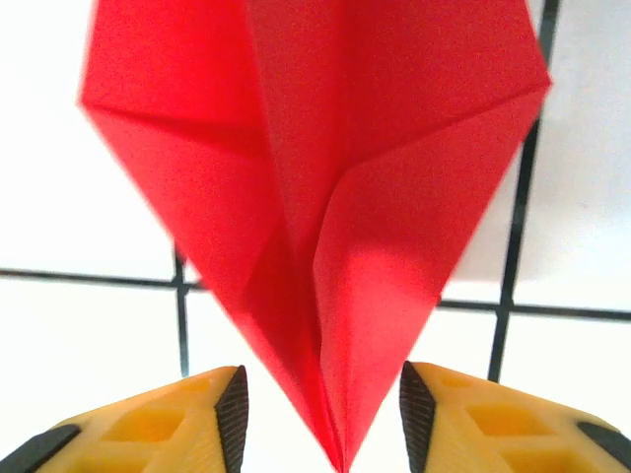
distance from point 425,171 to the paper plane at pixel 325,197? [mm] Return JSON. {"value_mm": 28}
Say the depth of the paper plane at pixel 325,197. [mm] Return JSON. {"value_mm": 96}
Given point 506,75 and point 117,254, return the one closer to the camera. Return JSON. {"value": "point 506,75"}
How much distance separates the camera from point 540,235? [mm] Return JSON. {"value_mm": 109}
